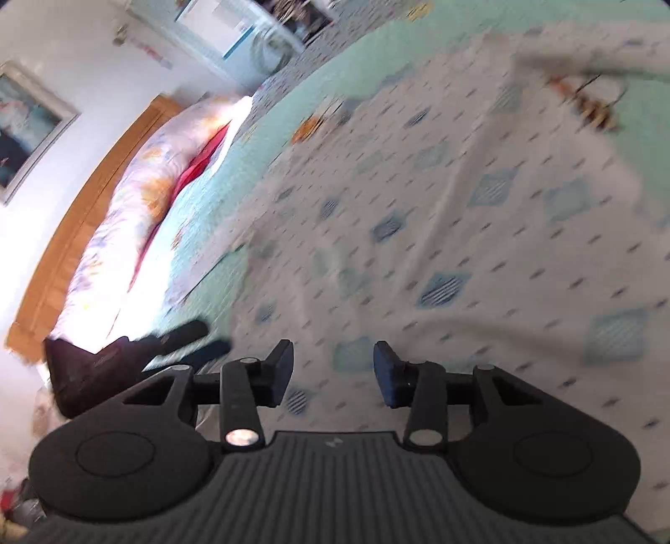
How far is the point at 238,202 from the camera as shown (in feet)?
1.544

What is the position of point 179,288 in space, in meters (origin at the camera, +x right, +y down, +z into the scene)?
(-0.273, 0.027, 0.492)

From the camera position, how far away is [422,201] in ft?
0.627

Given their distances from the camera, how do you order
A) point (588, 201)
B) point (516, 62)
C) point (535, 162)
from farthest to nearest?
point (516, 62) > point (535, 162) > point (588, 201)

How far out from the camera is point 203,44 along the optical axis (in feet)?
6.179

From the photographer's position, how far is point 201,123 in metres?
1.404

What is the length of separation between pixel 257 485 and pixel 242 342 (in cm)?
23.0

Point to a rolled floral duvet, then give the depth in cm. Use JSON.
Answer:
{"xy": [138, 201], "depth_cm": 108.6}

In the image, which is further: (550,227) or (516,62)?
(516,62)

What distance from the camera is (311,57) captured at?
0.837m

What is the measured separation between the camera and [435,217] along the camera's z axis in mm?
176

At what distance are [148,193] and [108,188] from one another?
0.515 m

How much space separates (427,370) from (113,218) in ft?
4.341

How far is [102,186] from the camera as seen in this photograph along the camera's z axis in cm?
130.9

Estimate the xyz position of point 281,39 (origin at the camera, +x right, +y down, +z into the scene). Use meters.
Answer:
(-0.429, -1.805, 1.888)

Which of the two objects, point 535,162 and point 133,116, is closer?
point 535,162

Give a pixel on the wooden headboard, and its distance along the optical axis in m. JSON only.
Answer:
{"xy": [84, 201], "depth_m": 1.215}

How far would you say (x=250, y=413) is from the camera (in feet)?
0.226

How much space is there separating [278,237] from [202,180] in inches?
29.05
